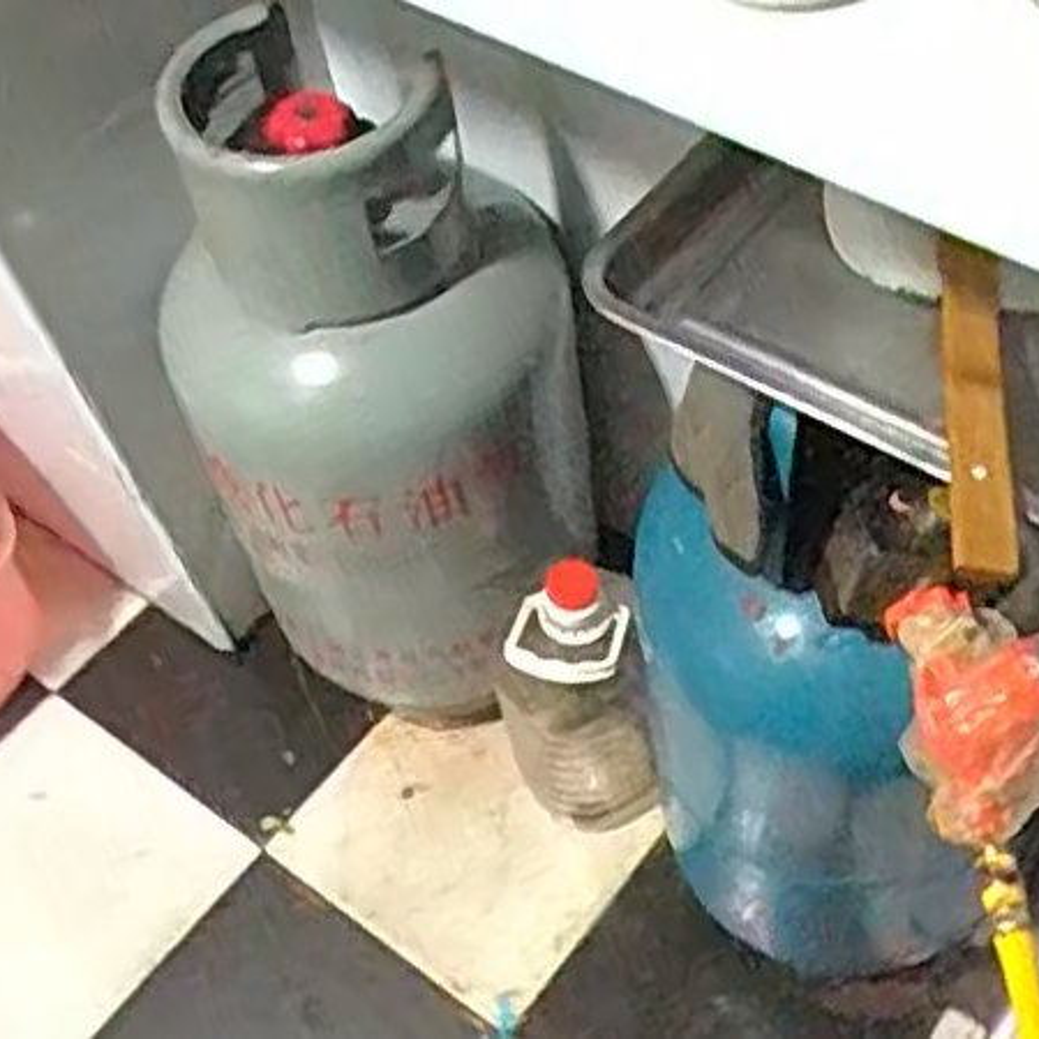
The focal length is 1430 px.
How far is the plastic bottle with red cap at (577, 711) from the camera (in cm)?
129.7
